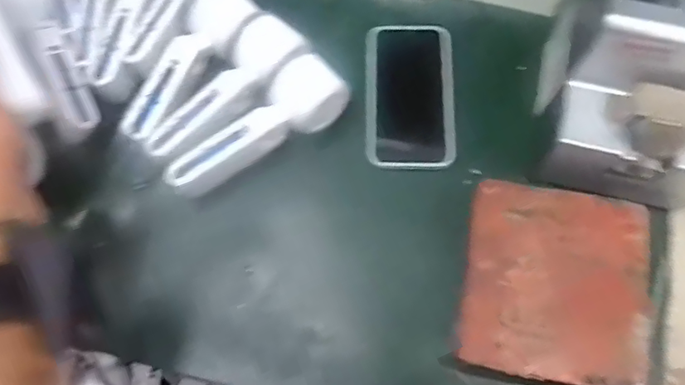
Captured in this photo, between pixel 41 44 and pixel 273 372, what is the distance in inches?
13.54

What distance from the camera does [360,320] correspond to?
1.388ft

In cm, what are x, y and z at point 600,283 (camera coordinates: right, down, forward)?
(19.2, 6.8, 38.9)

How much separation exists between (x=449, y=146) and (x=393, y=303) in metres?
0.14

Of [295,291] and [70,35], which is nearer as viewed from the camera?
[295,291]

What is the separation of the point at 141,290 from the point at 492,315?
0.922 feet

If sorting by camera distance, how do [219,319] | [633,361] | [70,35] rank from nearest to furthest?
[633,361], [219,319], [70,35]

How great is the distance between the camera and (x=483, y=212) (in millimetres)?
411

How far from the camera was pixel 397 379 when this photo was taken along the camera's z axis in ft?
1.34

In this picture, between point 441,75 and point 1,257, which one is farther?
point 441,75

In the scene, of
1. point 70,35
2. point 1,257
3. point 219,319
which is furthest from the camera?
point 70,35

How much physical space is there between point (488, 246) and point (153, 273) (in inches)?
10.85

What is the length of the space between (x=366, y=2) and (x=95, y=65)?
26.1 cm

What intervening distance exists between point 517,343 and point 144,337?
286 mm

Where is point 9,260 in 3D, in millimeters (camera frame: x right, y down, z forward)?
(-192, 39, 301)

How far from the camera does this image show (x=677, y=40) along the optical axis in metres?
0.34

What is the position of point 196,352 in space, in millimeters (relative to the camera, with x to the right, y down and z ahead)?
(-116, 126, 414)

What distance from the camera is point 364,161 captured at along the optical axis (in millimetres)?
461

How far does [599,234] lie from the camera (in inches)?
15.77

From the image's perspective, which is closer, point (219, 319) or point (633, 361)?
point (633, 361)

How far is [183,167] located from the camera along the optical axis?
428 mm

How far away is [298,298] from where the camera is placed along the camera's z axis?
42.9cm

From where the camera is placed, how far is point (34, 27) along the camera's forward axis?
459 mm
